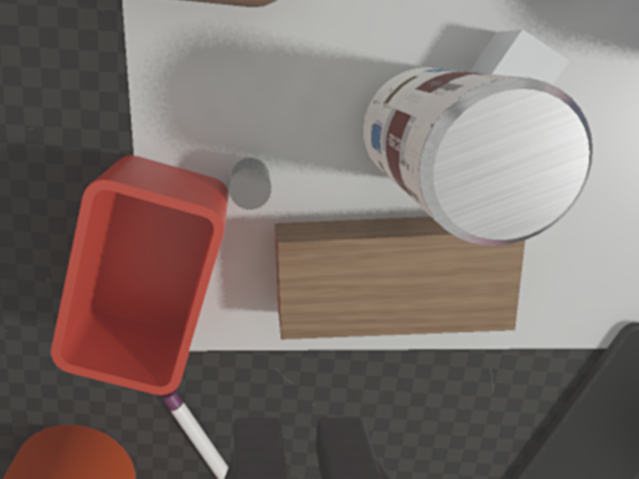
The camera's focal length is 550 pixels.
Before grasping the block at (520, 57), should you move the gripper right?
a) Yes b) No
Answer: a)
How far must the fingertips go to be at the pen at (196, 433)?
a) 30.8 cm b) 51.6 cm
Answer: a)
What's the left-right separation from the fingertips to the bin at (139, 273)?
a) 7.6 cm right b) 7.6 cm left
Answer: b)
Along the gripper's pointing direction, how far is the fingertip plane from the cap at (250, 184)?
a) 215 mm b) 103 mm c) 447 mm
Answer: a)
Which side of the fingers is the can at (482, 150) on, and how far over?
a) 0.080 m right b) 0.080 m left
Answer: a)
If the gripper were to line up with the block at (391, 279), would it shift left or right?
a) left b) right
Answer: b)
